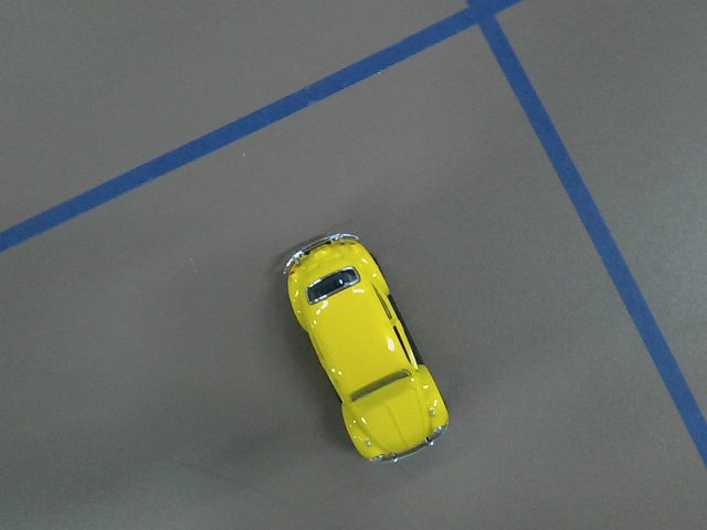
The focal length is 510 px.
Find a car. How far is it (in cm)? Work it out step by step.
Pixel: (393, 407)
Opposite edges: (322, 366), (406, 327)
Apparent size = √((406 − 322)² + (366 − 327)²) = 93 px
Physical size ≈ 3.9 cm
Depth = focal length × physical size / apparent size = 510 × 3.9 / 93 = 21.4 cm
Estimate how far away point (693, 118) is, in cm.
25.0
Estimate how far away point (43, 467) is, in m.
0.244
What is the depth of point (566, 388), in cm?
24.5
